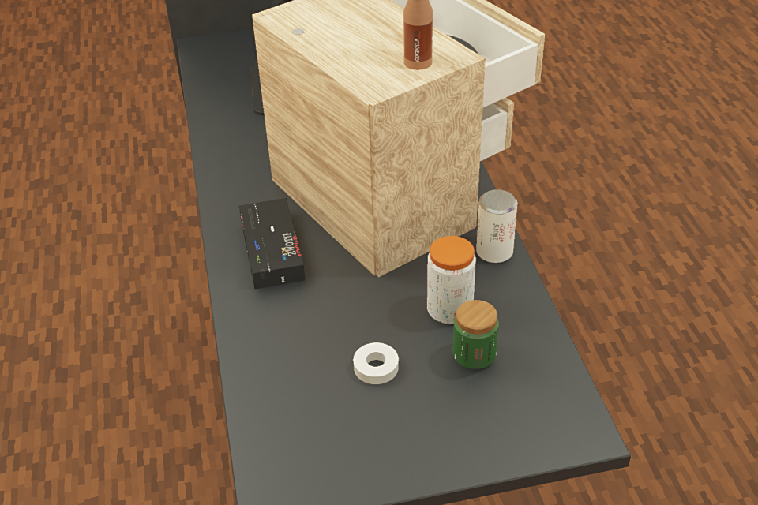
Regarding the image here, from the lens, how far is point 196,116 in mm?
2127

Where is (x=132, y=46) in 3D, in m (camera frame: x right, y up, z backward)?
(-1.045, 0.871, -4.134)

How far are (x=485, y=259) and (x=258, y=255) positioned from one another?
1.325ft

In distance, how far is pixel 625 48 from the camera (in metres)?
4.024

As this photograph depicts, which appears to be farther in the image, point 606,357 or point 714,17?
point 714,17

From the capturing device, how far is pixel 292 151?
180.8 centimetres

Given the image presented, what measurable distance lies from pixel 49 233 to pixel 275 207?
1.672 m

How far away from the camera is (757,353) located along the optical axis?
9.047ft

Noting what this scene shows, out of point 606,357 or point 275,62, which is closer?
point 275,62

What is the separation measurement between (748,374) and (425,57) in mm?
1627

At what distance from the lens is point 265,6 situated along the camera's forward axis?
237.9 centimetres

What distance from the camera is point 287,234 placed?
1763 mm

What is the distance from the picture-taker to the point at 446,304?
63.17 inches

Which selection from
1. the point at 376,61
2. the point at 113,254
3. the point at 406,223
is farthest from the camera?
the point at 113,254

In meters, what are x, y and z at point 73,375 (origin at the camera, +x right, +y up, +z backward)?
(-0.863, -0.349, -2.759)

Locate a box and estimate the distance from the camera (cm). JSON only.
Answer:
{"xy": [272, 243], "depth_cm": 174.7}

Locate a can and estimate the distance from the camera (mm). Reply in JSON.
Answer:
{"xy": [496, 226], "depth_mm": 1688}

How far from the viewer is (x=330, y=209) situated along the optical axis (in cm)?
177.3

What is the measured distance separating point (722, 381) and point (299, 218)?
4.716ft
